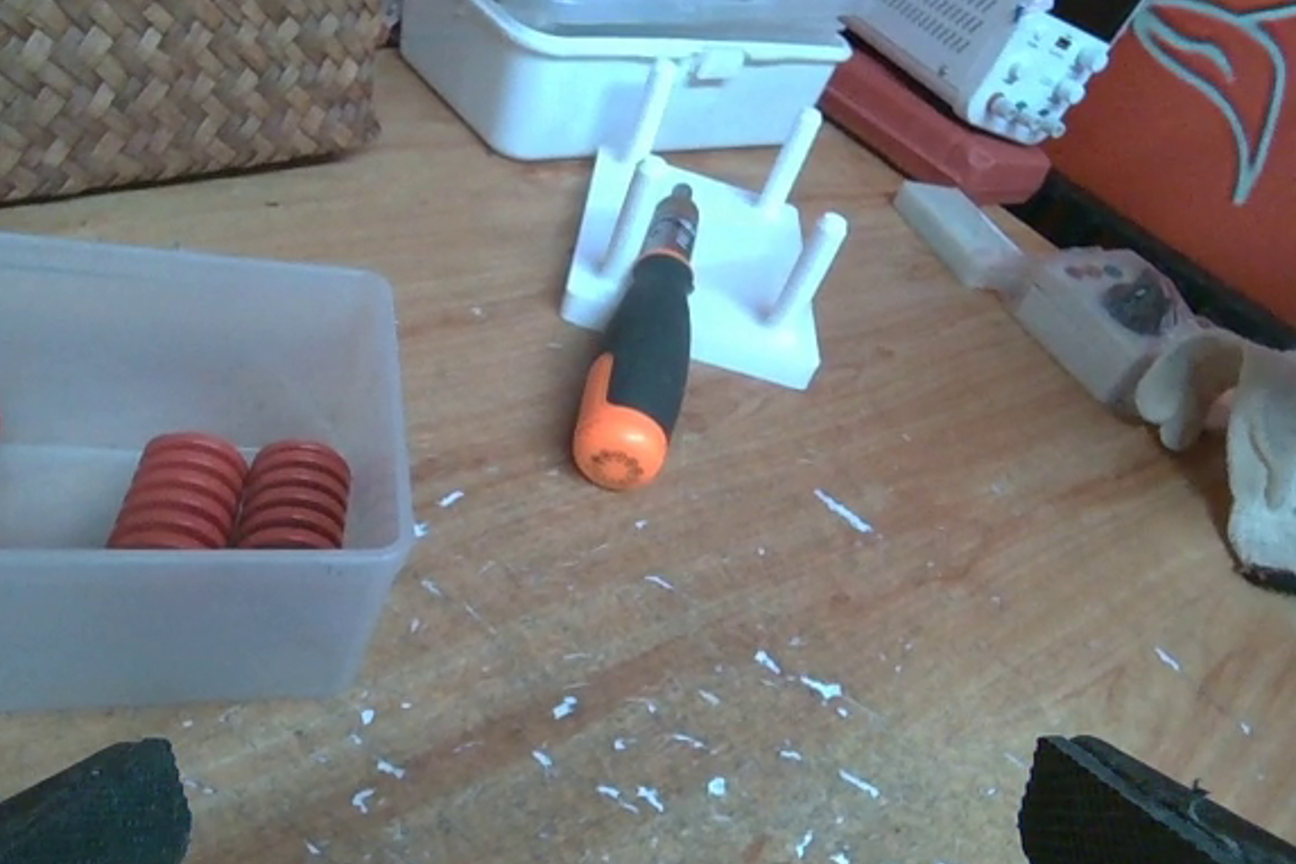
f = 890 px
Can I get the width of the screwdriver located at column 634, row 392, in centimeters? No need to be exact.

It's about 3 centimeters across.

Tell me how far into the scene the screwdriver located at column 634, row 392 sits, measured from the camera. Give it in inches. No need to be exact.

Roughly 12 inches from the viewpoint.

